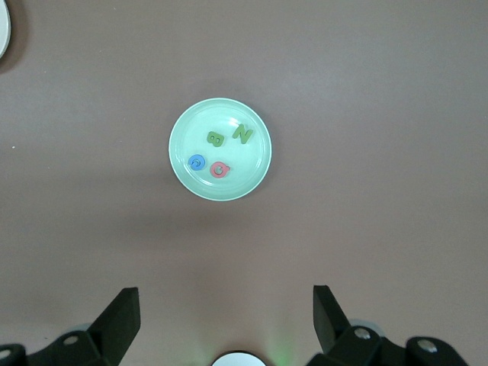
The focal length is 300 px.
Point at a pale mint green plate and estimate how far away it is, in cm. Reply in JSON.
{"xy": [183, 177], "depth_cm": 58.6}
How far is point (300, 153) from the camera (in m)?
0.587
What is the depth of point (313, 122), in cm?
57.4
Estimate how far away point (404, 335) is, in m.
0.665
